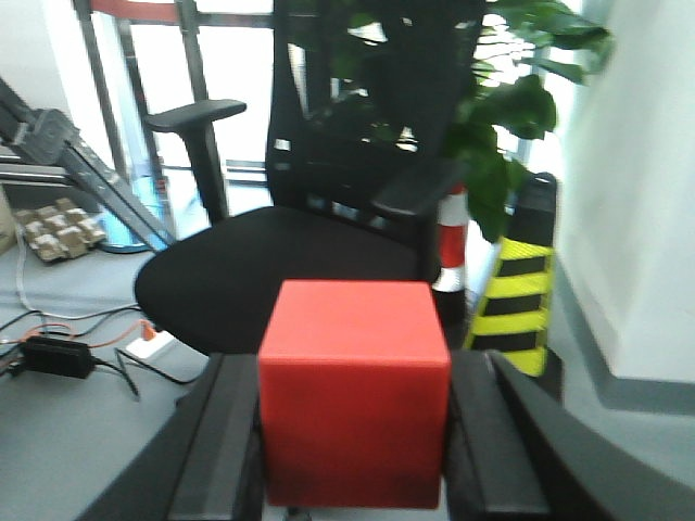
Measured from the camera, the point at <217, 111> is 1.16 m away.
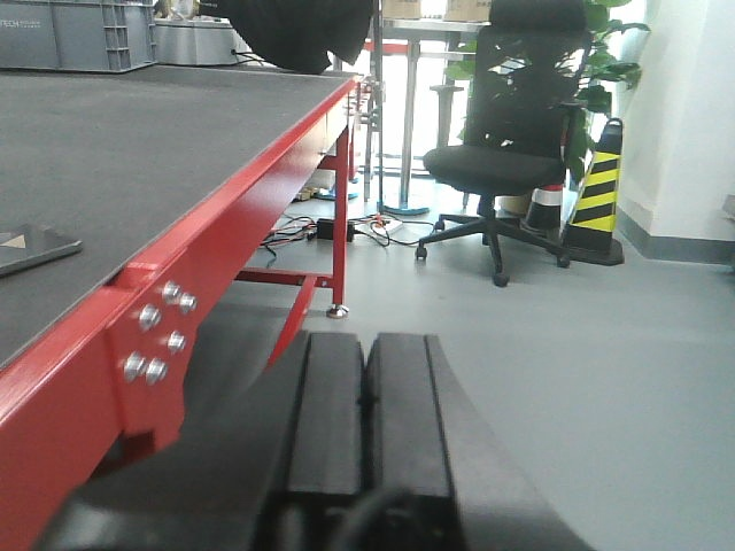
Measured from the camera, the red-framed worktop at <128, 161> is 0.78 m away.
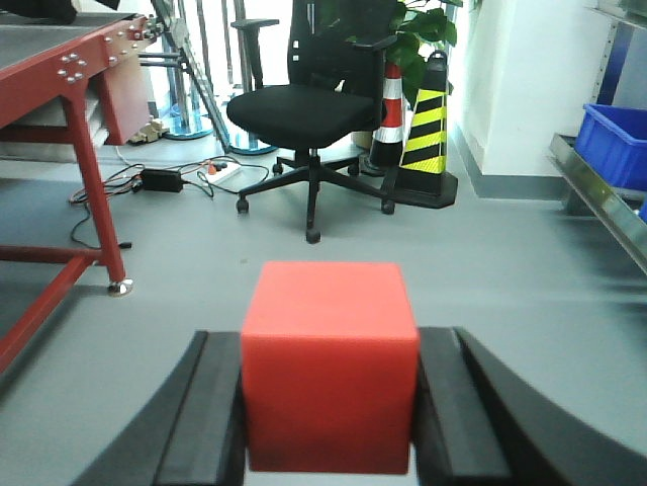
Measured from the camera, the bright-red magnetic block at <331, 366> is 0.09 m away.
